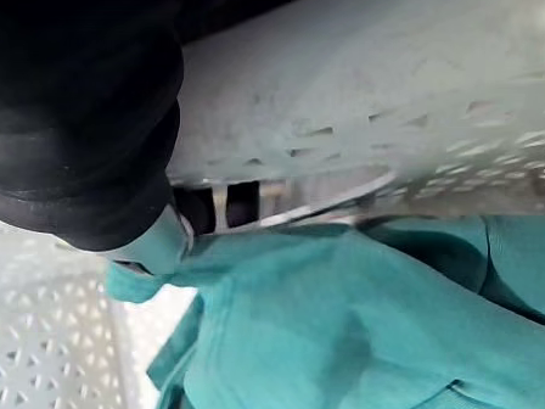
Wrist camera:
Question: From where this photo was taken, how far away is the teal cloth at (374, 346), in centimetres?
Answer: Approx. 12.1 cm

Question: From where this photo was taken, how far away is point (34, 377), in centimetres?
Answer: Approx. 19.8 cm

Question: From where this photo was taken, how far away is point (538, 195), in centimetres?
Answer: Approx. 18.7 cm

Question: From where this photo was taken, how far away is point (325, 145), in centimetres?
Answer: Approx. 9.1 cm

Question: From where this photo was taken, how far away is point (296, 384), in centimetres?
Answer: Approx. 11.9 cm

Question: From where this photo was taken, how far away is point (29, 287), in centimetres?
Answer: Approx. 20.5 cm

